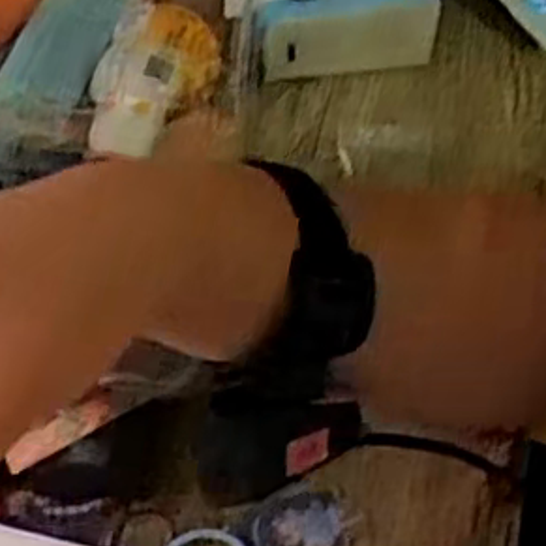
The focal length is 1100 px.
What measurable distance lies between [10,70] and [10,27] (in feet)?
0.077

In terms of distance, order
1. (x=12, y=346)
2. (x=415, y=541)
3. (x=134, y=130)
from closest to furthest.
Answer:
(x=12, y=346) < (x=415, y=541) < (x=134, y=130)

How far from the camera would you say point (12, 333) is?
289 millimetres

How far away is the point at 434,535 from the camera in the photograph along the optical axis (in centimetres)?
49.0

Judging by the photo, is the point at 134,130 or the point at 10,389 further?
the point at 134,130

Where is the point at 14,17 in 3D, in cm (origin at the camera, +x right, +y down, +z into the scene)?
(-14.1, -14.0, 61.3)

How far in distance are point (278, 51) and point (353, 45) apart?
1.70 inches

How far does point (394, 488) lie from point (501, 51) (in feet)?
0.905

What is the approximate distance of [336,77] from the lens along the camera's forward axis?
63.4 cm

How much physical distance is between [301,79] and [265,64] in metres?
0.025

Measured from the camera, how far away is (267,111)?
63.5 centimetres

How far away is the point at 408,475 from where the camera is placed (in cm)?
50.7

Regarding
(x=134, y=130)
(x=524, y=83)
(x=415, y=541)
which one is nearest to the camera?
(x=415, y=541)

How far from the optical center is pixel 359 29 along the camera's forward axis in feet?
2.006

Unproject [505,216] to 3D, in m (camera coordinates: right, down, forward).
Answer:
(0.090, -0.022, 0.421)

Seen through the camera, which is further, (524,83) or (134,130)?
(524,83)

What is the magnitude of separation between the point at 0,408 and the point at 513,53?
17.22 inches

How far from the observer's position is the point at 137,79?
22.50 inches

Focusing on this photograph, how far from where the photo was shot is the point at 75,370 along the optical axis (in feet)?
1.002

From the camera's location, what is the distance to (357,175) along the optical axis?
59.6 centimetres

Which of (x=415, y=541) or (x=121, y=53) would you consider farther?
(x=121, y=53)

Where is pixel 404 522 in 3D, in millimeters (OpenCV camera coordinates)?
(59, 112, 495)

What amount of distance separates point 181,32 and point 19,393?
33.7cm
